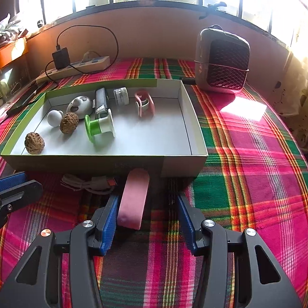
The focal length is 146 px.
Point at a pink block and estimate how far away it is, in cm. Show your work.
Location: (133, 201)
Edge pixels: (122, 195), (145, 200)
Span in pixels = sqrt((145 - 122)**2 + (200 - 195)**2) = 24 px
Real span ~ 1.7 cm
Distance from the camera = focal length * real span / span in pixels = 146 * 1.7 / 24 = 10.3 cm
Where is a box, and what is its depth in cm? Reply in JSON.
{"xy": [105, 163], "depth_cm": 11.9}
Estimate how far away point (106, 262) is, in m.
0.093
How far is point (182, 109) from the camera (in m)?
0.198
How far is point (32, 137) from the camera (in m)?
0.138
